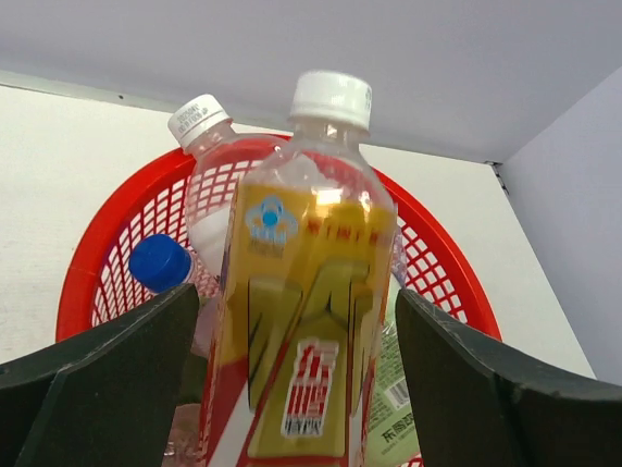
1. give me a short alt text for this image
Gripper holding a bottle over a red basket
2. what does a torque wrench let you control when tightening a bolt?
How much torque is applied
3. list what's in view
Two dark gripper fingers, a red mesh basket, and several plastic bottles with white or blue caps.
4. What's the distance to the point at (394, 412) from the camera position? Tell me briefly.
Depth: 8.7 inches.
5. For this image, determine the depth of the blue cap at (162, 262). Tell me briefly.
Close to 8.7 inches.
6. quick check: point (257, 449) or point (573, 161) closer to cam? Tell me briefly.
Looks like point (257, 449).
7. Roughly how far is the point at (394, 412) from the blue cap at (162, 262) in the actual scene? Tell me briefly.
Looks like 5.7 inches.
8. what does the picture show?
A clear plastic bottle with a yellow and red label sits between two black gripper fingers, with a red basket of other bottles behind it on a white surface.
